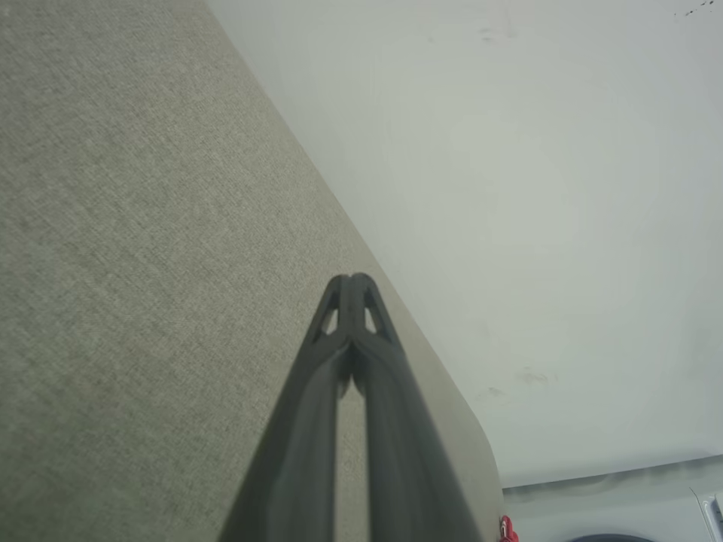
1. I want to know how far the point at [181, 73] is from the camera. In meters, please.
Close to 0.26 metres.
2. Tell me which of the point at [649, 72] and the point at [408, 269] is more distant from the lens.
That would be the point at [408, 269].
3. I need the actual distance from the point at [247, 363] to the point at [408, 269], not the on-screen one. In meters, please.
Looks like 0.55 metres.
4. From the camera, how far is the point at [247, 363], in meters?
The depth is 0.22 metres.
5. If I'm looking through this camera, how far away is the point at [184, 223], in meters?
I'd estimate 0.21 metres.
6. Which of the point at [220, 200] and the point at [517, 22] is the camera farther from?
The more distant is the point at [517, 22].
